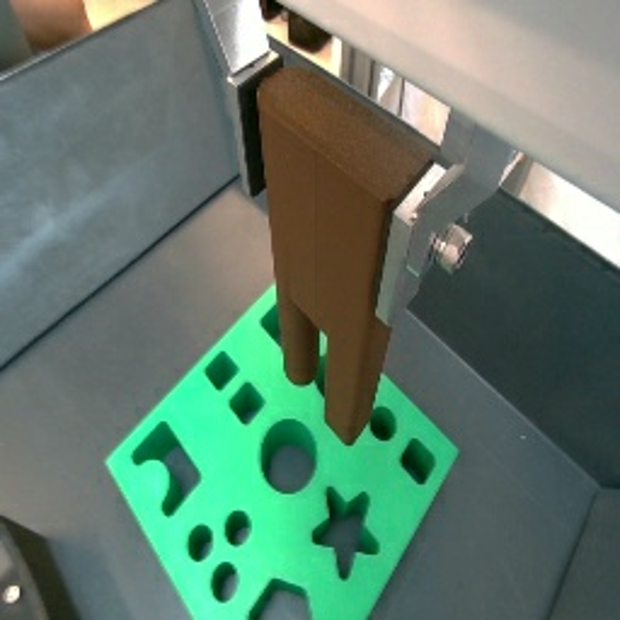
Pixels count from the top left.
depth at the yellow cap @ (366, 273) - not in frame
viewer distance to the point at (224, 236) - 53 cm
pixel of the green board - (282, 497)
